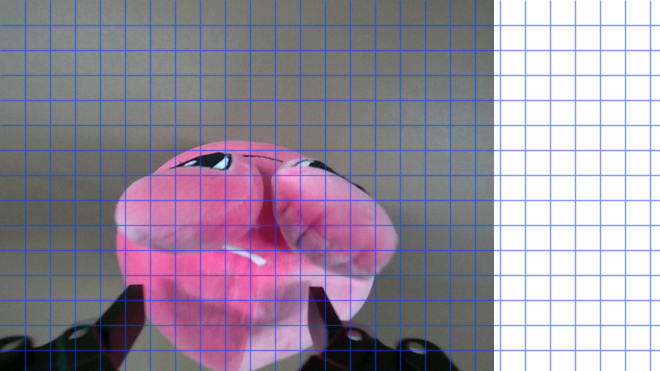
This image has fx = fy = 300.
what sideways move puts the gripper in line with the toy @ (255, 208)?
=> 0.5 inches right
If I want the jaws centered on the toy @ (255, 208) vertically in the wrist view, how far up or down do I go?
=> 2.3 inches up
